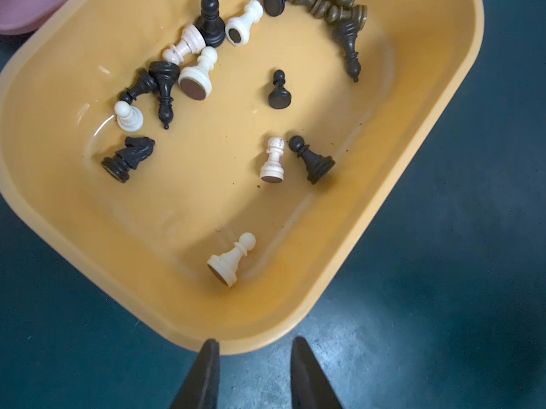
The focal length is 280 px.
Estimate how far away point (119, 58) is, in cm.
16.2
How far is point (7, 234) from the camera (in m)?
0.17
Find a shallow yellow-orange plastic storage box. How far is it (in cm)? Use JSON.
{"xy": [141, 232], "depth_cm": 17.5}
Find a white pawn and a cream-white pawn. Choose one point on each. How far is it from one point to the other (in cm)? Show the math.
White pawn: at (222, 264), depth ≈ 16.7 cm
Cream-white pawn: at (194, 78), depth ≈ 17.2 cm
Difference in the image plane ≈ 10.6 cm
Depth difference = 17.2 − 16.7 = 0.5 cm
Distance = √(difference in the image plane² + depth difference²) = √(10.6² + 0.5²) = 10.6 cm
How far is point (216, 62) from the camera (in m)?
0.19
